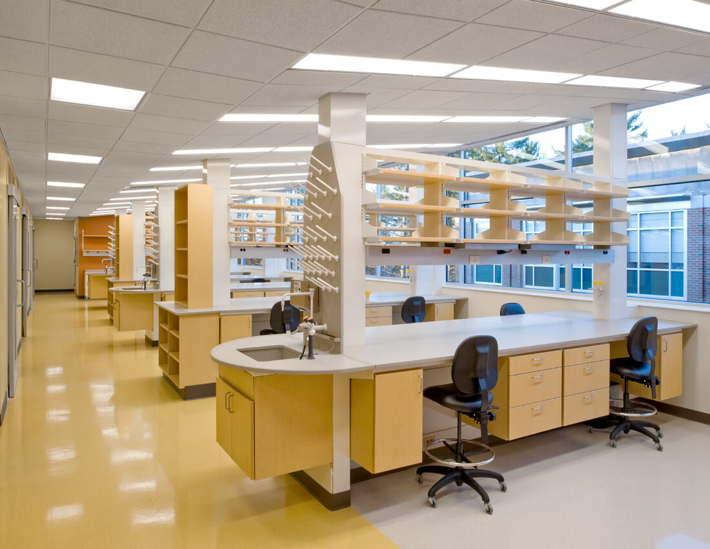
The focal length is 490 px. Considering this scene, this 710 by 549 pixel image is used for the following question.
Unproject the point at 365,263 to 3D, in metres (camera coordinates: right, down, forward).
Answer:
(0.07, -0.08, 3.54)

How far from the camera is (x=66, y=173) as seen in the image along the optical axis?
7312 mm

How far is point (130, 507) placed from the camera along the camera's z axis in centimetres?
310

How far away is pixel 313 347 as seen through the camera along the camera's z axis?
352cm

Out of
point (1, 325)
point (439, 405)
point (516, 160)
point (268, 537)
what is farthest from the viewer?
point (516, 160)

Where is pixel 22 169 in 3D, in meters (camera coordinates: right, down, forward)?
(-4.68, -1.48, 6.98)

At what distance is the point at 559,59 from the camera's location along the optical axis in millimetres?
3395

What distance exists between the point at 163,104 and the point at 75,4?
1695mm

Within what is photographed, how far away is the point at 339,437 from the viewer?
319 centimetres

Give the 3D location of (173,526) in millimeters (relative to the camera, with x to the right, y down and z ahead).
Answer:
(-1061, 1473, 2898)

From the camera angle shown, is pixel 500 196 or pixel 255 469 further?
pixel 500 196

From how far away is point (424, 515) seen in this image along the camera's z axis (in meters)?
3.04

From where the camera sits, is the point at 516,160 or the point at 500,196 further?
the point at 516,160

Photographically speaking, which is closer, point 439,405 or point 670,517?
point 670,517

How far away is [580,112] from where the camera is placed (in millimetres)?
5230

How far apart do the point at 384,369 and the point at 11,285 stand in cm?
465

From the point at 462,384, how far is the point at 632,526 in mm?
1241

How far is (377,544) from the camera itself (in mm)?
2730

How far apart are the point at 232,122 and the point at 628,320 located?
4.33 meters

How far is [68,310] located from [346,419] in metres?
12.8

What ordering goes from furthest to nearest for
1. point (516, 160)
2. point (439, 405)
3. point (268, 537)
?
point (516, 160), point (439, 405), point (268, 537)

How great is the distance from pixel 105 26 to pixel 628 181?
16.7ft

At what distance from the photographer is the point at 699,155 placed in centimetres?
477
